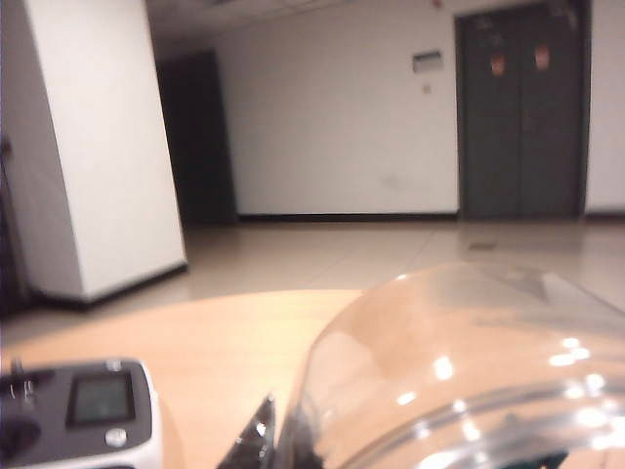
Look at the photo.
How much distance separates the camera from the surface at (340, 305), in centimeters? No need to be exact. 64 centimeters.
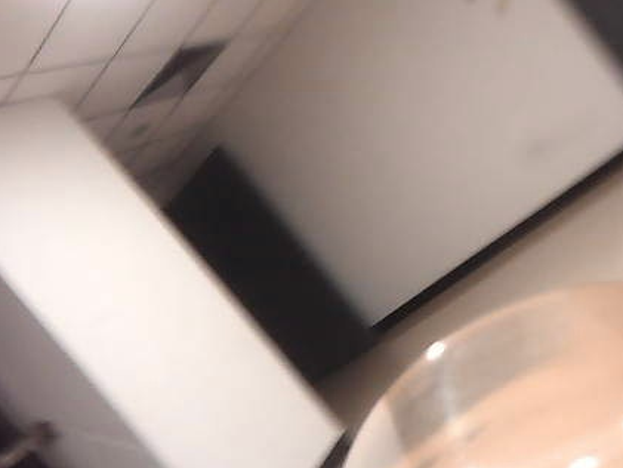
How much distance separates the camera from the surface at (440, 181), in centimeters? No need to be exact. 539 centimeters.
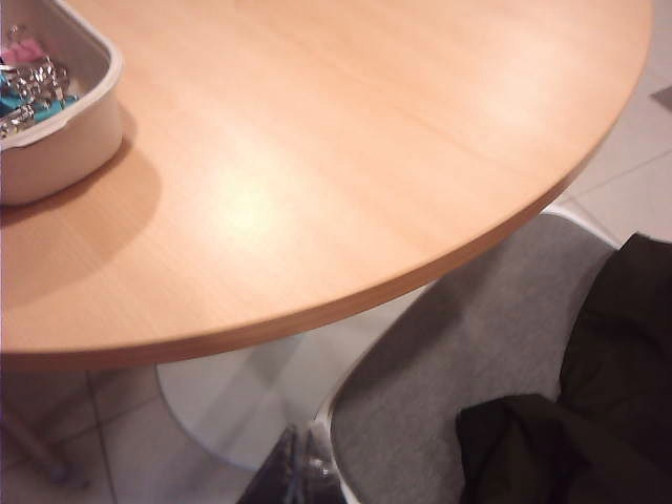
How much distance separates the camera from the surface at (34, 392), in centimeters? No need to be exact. 89 centimeters.
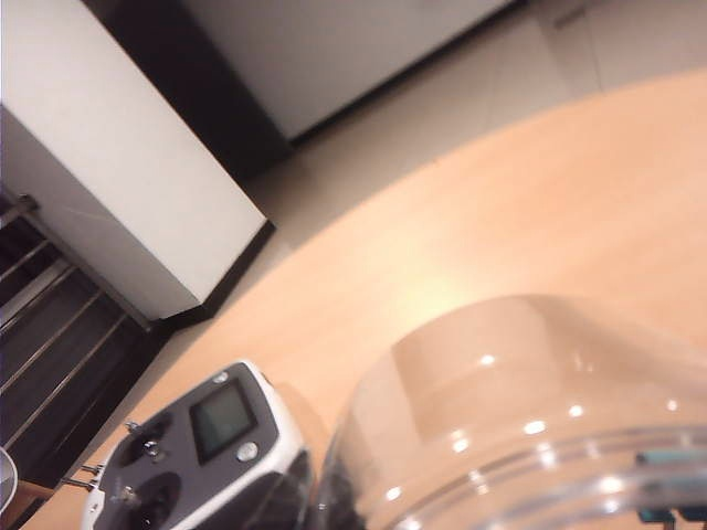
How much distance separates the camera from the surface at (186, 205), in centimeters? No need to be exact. 339 centimeters.
